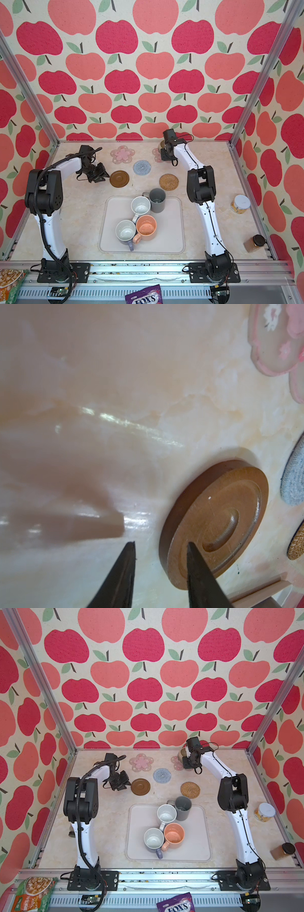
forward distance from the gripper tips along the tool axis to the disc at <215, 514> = 3.4 cm.
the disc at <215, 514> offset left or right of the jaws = Right 4.3 cm.
